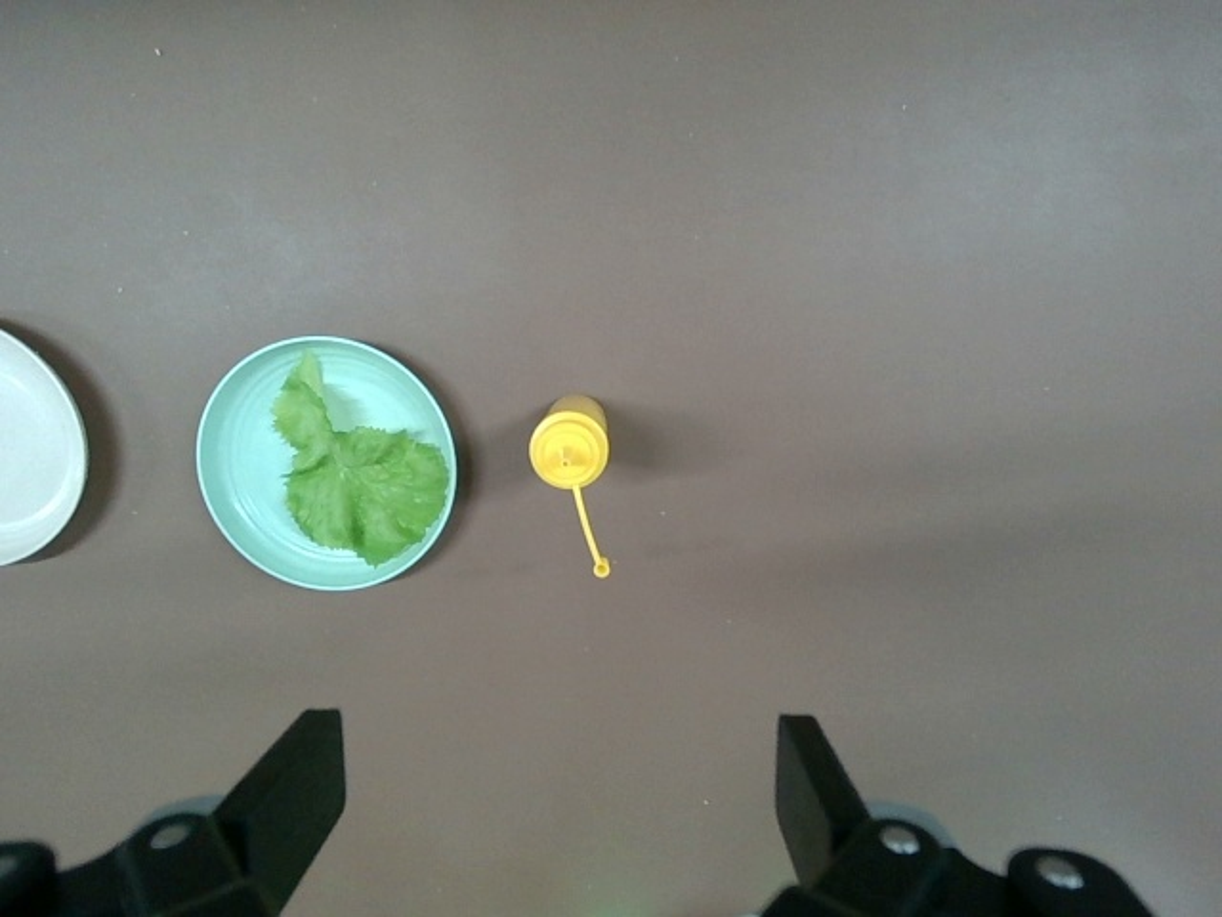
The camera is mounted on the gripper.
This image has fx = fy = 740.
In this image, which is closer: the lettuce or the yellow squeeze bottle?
yellow squeeze bottle
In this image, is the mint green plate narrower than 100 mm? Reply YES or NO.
NO
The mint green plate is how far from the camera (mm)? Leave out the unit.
578
